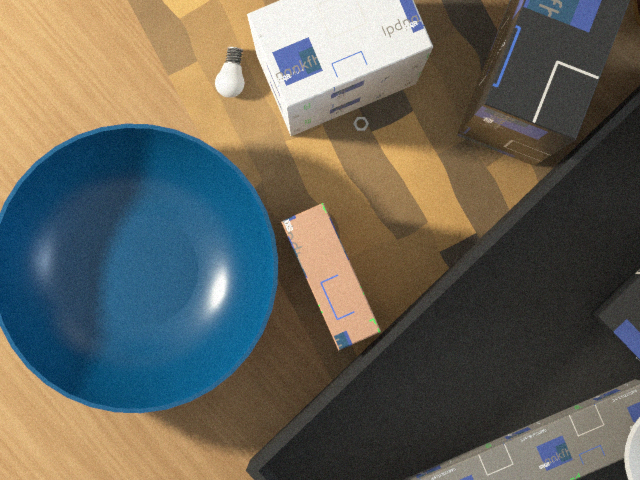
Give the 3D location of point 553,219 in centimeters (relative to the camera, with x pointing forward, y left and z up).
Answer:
(114.6, -16.6, 1.5)

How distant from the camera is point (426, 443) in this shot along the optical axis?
1140 mm

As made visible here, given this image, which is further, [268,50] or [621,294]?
[621,294]

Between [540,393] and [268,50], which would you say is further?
[540,393]

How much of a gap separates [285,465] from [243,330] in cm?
10.5

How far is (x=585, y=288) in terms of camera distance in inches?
45.05

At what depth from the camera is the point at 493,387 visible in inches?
44.94

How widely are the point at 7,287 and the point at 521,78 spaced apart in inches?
15.08

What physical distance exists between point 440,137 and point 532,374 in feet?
0.592

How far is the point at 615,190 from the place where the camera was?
3.763 feet

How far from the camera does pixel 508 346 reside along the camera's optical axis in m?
1.142

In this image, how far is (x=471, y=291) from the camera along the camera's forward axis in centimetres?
114.4

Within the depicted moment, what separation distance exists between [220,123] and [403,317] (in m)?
0.196

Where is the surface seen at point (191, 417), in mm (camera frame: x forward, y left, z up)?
(1143, 91, -126)

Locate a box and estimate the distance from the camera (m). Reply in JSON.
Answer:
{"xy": [331, 276], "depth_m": 1.072}

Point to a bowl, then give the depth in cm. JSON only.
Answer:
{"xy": [135, 268], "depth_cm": 114.3}

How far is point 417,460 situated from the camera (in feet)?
3.738

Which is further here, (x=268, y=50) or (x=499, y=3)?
(x=499, y=3)

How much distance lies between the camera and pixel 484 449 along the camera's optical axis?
1.113 m
